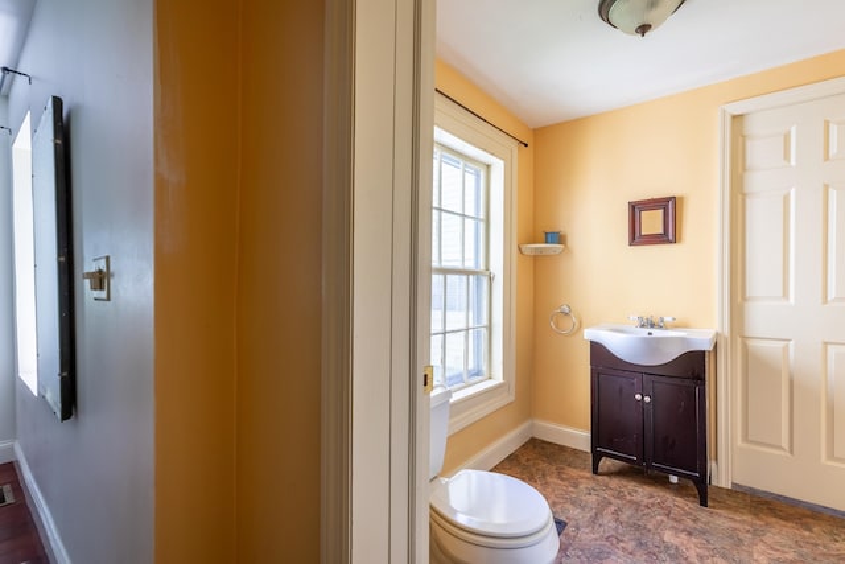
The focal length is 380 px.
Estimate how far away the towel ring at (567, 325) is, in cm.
267.0
